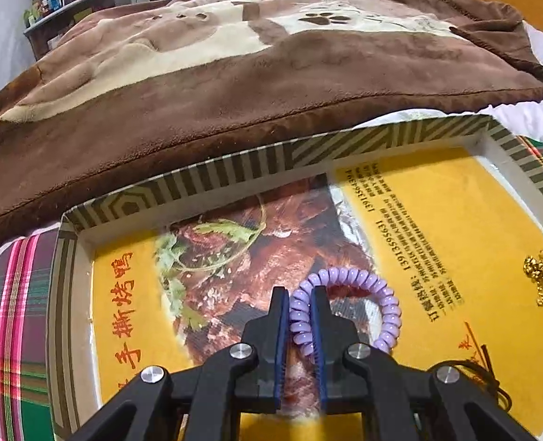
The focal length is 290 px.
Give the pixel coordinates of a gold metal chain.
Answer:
[537,269]

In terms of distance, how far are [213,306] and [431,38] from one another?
762 mm

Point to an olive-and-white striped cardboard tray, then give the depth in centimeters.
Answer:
(352, 145), 17.6 centimeters

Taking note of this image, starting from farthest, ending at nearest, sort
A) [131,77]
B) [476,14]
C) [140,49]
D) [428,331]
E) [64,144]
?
1. [476,14]
2. [140,49]
3. [131,77]
4. [64,144]
5. [428,331]

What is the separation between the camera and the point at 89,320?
140mm

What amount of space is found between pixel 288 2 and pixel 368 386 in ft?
3.278

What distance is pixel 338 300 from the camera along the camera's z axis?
0.136 m

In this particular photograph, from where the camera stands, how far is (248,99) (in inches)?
13.68

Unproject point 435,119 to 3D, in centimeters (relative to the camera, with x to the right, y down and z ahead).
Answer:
(11.6, -7.3, 17.5)

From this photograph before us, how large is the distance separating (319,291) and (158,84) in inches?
16.51

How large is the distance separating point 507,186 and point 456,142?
5.7 cm

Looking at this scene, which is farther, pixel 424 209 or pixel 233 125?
pixel 233 125

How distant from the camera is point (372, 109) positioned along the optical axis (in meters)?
0.316

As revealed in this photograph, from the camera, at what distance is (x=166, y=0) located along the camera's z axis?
3.477 ft

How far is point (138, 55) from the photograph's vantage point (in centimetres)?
46.3

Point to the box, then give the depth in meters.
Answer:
(220, 178), 0.168 meters

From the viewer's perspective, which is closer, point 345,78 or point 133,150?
point 133,150

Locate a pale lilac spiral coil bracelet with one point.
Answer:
[352, 305]

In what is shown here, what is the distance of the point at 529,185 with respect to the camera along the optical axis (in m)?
0.156

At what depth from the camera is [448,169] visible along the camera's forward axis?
0.186 m

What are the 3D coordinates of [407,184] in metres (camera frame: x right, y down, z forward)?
(0.092, -0.025, 0.180)
